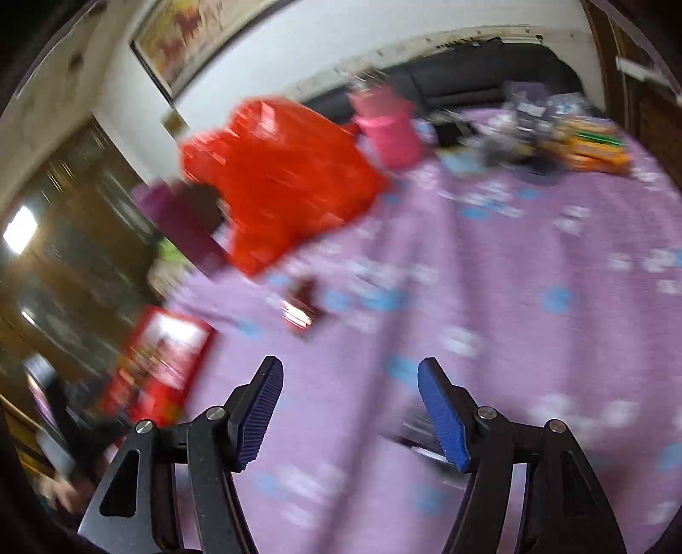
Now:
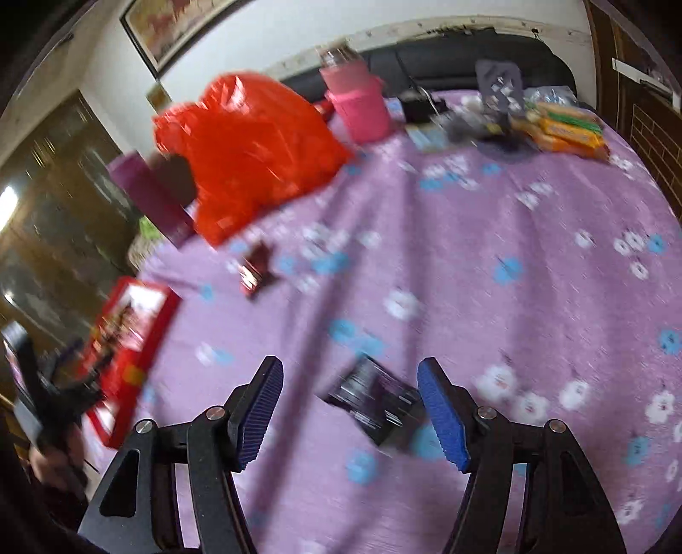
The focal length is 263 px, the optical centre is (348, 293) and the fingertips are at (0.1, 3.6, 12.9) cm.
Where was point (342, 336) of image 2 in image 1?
[403, 375]
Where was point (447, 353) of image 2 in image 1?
[505, 385]
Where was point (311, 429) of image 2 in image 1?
[377, 468]
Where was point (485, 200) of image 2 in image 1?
[528, 227]
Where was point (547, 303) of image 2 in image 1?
[593, 330]
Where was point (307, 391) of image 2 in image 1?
[370, 431]
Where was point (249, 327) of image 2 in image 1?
[301, 365]
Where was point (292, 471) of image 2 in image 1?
[357, 510]
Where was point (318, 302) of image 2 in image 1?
[375, 340]
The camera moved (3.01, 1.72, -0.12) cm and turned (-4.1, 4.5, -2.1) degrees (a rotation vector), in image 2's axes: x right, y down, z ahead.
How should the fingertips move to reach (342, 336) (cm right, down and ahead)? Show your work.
Same point in image 1: (403, 375)
Lens distortion: too large to triangulate
Depth ≈ 20.7 cm
Right of the camera = (x − centre x) × depth / focal length = (342 − 348) × 20.7 / 263 = -0.5 cm
Down from the camera = (y − centre y) × depth / focal length = (336 − 293) × 20.7 / 263 = 3.4 cm
Offset = (right, down, depth) − fingertips = (-0.5, 3.4, 20.7) − (0.1, 3.6, 12.9) = (-0.6, -0.2, 7.8) cm
Between the fingers? no
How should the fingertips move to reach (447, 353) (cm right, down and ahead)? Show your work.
Same point in image 1: (505, 385)
Lens distortion: too large to triangulate
Depth ≈ 16.9 cm
Right of the camera ≈ 6.9 cm
Down from the camera ≈ 4.2 cm
Offset = (right, down, depth) − fingertips = (6.9, 4.2, 16.9) − (0.1, 3.6, 12.9) = (6.8, 0.6, 4.0) cm
Between the fingers? no
